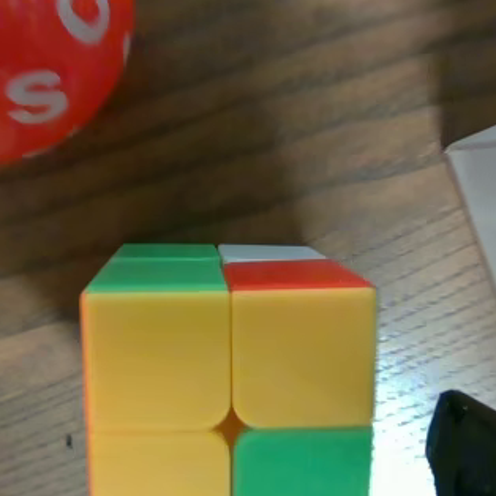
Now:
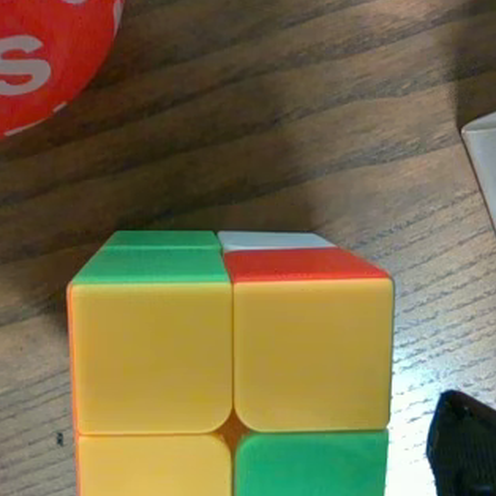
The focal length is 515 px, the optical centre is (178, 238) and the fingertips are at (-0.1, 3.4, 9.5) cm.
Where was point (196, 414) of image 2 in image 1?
[197, 412]
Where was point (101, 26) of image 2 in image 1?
[112, 62]
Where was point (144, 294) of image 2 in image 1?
[151, 302]
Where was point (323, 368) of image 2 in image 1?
[312, 369]
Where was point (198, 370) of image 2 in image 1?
[198, 372]
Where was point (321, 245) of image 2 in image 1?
[314, 257]
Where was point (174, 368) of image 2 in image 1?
[178, 369]
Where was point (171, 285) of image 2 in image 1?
[175, 293]
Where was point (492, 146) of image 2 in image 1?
[472, 165]
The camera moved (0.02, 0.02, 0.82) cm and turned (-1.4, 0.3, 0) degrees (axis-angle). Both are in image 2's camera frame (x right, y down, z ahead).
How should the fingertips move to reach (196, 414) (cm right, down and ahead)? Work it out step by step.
Match in image 1: (197, 412)
Lens distortion: small
Without the rotation = (197, 412) rotated by (1.4, -0.3, 0) degrees = (194, 398)
Disparity in y = 398 - 414 = -16 px
Pixels from centre = 398 - 238 = 160 px
Depth = (focal length × move down - pixels from centre × move ahead) / disparity = (515 × 0.02 - 160 × 0.82) / (-16) = (10.3 - 131.2) / (-16) = -120.9 / (-16) = 7.6 cm
Right of the camera = (x - centre x) × depth / focal length = (196 - 178) × 7.6 / 515 = 0.3 cm
Down from the camera = (y - centre y) × depth / focal length = (414 - 238) × 7.6 / 515 = 2.6 cm
Offset = (right, down, depth) - fingertips = (0.3, 2.6, 7.6) - (-0.1, 3.4, 9.5) = (0.4, -0.8, -1.9) cm
Between the fingers? maybe
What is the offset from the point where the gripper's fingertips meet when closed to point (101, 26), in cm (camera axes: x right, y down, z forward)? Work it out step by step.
Match in image 1: (112, 62)
Lens distortion: small
Without the rotation = (112, 62) rotated by (1.4, -0.3, 0) degrees = (109, 48)
Disparity in y = 48 - 26 = 22 px
Pixels from centre = 48 - 238 = -190 px
Depth = (focal length × move down - pixels from centre × move ahead) / disparity = (515 × 0.02 - (-190) × 0.82) / 22 = (10.3 - (-155.8)) / 22 = 166.1 / 22 = 7.5 cm
Right of the camera = (x - centre x) × depth / focal length = (101 - 178) × 7.5 / 515 = -1.1 cm
Down from the camera = (y - centre y) × depth / focal length = (26 - 238) × 7.5 / 515 = -3.1 cm
Offset = (right, down, depth) - fingertips = (-1.1, -3.1, 7.5) - (-0.1, 3.4, 9.5) = (-1.0, -6.5, -2.0) cm
Between the fingers? no
